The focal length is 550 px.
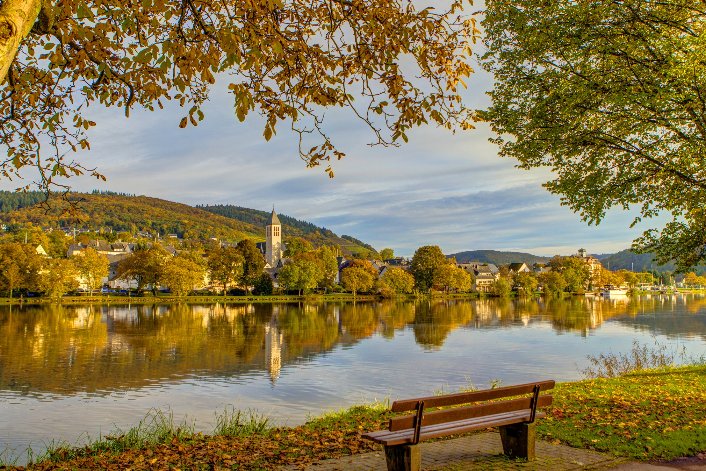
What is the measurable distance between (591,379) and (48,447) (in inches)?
438

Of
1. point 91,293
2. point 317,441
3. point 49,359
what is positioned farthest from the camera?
point 91,293

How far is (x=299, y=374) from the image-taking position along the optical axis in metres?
19.4

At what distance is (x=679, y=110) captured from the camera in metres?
12.0

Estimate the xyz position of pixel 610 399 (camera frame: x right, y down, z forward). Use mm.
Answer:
(4262, 2708, 9134)

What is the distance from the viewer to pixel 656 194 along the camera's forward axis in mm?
14027

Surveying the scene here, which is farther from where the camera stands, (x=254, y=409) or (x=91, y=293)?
(x=91, y=293)

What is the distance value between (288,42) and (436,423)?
4.12 m

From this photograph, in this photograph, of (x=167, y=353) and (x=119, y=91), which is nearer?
(x=119, y=91)

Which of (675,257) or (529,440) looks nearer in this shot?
(529,440)

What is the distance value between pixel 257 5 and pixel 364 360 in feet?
62.3

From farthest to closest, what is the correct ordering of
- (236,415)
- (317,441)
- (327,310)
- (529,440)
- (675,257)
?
(327,310) > (675,257) > (236,415) > (317,441) > (529,440)

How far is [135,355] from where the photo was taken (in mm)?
24026

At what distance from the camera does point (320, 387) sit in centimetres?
1698

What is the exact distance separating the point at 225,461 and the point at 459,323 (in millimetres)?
38195

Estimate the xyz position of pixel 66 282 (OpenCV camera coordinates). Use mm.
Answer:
(-35944, 5869, 69534)

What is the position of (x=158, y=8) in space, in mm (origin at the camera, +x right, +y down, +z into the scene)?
(-1724, -2020, 4870)

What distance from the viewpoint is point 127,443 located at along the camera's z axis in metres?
7.99

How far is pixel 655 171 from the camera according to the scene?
13.5 m

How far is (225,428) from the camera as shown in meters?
9.20

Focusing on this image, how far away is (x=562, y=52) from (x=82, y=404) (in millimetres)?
15040

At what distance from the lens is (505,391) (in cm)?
597

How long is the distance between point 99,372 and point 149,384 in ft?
11.3
